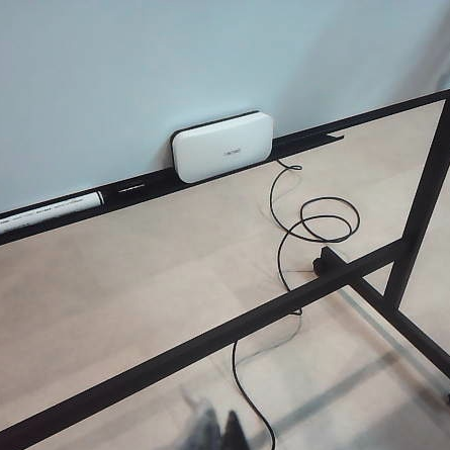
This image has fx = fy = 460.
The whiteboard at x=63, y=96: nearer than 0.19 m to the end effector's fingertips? no
